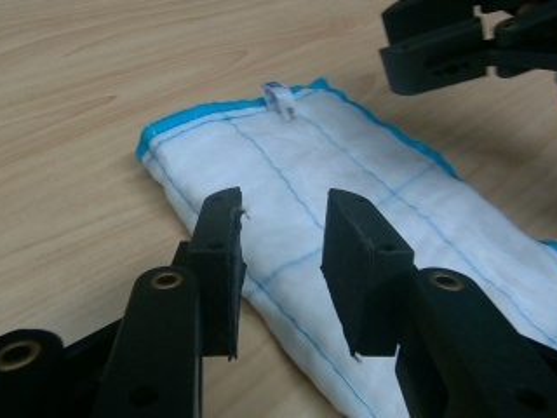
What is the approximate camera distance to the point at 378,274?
76mm

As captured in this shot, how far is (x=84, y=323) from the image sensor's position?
135 millimetres

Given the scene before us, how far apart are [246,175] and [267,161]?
0.016 metres

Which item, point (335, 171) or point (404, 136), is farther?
point (404, 136)

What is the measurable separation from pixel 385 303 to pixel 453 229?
0.432 feet

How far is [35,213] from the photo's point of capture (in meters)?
0.156

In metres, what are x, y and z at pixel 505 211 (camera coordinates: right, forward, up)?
(0.127, 0.222, -0.001)

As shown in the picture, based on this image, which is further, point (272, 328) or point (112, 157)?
point (112, 157)

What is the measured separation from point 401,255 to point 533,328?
0.449ft

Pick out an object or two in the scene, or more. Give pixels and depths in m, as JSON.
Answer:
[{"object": "cloth", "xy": [402, 209], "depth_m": 0.195}]

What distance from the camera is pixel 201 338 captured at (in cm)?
6.2

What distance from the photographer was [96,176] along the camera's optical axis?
0.568 ft

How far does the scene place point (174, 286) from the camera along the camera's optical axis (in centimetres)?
6.9

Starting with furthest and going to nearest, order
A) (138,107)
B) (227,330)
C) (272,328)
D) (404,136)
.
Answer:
1. (404,136)
2. (138,107)
3. (272,328)
4. (227,330)

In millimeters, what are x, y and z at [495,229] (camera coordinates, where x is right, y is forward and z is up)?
(107, 196, -10)

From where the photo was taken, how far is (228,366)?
0.456 ft

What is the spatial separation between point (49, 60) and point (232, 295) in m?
0.212

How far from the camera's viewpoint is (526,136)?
0.271m
